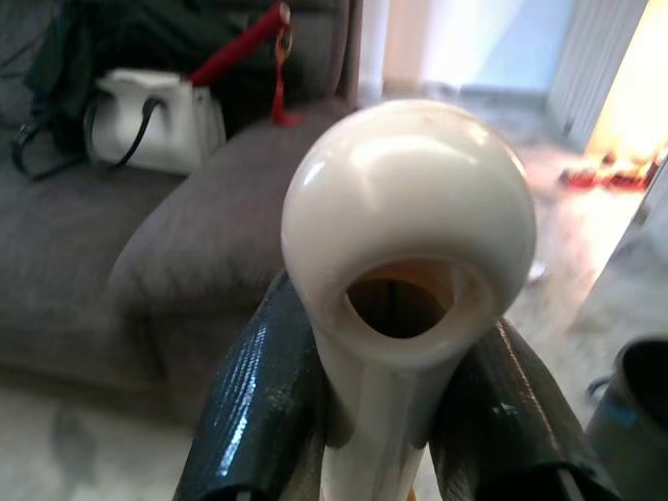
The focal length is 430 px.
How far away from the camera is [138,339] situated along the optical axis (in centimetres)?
64.6

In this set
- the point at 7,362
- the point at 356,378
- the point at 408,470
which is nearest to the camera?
the point at 356,378

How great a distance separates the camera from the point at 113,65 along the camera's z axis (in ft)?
2.791

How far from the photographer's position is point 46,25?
105.1cm

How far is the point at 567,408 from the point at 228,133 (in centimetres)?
94.3

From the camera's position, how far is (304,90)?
0.958m

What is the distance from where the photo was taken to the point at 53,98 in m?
0.824

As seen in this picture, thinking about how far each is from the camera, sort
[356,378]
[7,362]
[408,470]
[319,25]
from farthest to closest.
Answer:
[319,25] → [7,362] → [408,470] → [356,378]

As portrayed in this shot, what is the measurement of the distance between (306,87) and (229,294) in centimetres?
60.8

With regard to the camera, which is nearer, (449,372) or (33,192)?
(449,372)

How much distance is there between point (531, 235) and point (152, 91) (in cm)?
90.7

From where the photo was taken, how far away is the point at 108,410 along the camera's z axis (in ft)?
2.973

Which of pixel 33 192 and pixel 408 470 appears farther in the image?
pixel 33 192

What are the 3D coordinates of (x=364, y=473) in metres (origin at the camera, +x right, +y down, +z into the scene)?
(0.005, 0.041, 0.078)

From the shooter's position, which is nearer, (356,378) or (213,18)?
(356,378)

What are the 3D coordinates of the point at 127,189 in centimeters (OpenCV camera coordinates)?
(-40.6, -11.6, 81.5)

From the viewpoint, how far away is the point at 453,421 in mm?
63

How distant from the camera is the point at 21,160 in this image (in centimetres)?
79.6

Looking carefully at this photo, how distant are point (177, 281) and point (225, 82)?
0.494 m

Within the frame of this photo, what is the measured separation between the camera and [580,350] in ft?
3.717

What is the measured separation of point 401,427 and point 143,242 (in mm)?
558

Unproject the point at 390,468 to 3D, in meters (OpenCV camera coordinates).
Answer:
(0.009, 0.039, 0.076)

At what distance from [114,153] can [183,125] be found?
18.6cm
